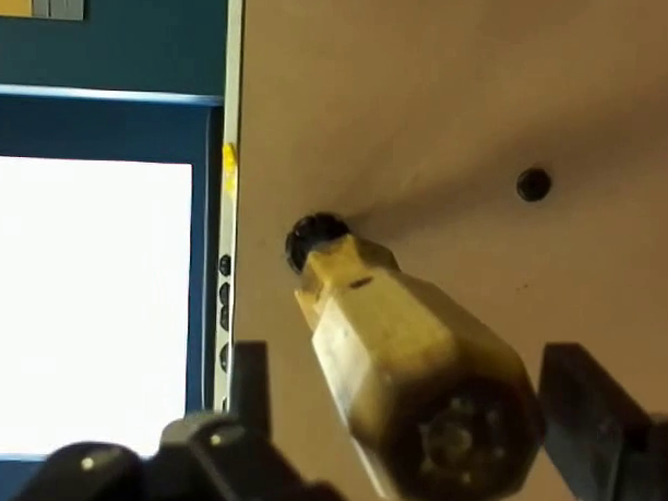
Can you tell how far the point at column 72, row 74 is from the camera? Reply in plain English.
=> Maybe 1.89 meters.
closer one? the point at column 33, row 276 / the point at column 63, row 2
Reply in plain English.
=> The point at column 63, row 2 is closer.
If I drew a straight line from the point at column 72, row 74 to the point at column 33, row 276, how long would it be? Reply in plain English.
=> Looks like 1.13 meters.
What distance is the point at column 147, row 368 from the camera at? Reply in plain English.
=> I'd estimate 2.94 meters.
